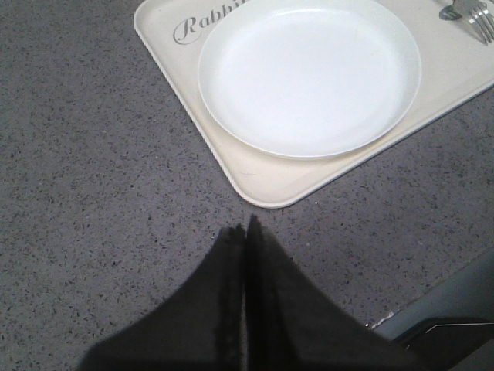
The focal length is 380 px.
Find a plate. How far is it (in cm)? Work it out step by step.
Position in the image: (306, 79)
Edge pixels: (198, 79), (420, 79)
Apparent size = 420 - 198 = 222 px
Actual size ≈ 18.1 cm
Distance = focal length × actual size / apparent size = 380 × 18.1 / 222 = 31.0 cm
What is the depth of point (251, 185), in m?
0.292
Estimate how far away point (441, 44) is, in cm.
33.7
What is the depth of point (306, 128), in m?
0.311
